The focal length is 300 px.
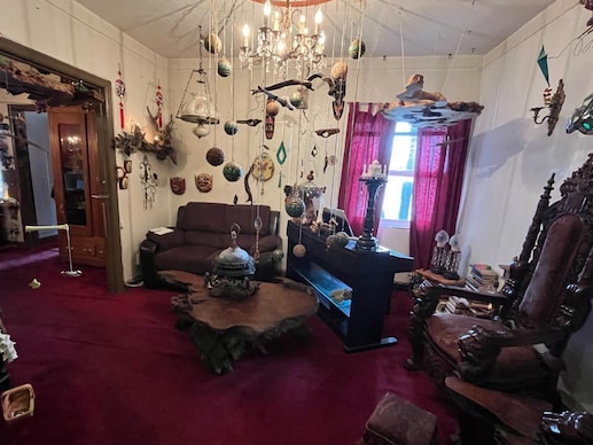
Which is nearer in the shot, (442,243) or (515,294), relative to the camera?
(515,294)

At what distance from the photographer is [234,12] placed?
8.70 ft

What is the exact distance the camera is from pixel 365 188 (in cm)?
378

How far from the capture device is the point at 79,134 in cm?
395

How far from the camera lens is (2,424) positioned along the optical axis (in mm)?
1517

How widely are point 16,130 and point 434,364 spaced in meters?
6.14

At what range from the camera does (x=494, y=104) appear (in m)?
3.20

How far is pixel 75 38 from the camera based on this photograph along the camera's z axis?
8.53ft

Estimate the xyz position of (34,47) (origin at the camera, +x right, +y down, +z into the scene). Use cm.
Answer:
(-207, -137, 226)

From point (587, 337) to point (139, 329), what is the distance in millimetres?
3275

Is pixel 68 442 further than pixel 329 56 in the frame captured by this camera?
No

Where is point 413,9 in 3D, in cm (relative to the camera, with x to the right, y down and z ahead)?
(96, -177, 261)

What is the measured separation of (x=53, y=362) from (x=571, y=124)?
11.4ft

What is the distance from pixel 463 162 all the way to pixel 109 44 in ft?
13.2

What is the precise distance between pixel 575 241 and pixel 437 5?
2.05m

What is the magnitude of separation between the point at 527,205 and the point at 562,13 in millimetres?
1425

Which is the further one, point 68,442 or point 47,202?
point 47,202

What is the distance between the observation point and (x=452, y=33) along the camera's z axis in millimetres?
3042

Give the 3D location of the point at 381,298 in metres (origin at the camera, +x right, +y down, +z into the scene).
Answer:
(0.69, 0.63, 2.46)

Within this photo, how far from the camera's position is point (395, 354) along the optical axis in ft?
8.04

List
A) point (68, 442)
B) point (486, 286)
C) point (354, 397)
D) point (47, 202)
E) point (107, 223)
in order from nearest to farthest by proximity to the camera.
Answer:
point (68, 442), point (354, 397), point (486, 286), point (107, 223), point (47, 202)

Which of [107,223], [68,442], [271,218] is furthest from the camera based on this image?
[271,218]

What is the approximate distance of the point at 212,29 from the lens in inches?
110
